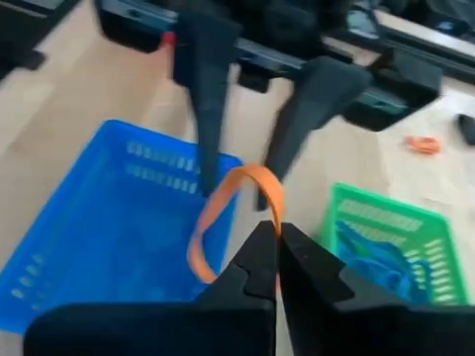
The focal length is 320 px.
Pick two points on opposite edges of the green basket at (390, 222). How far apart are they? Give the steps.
True size ≈ 11.6 cm
Edge pixels: (328, 207), (460, 270)
Apparent size = sqrt((460 - 328)^2 + (270 - 207)^2) = 146 px
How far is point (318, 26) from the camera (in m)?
0.160
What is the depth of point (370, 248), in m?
0.284
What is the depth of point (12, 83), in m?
0.311
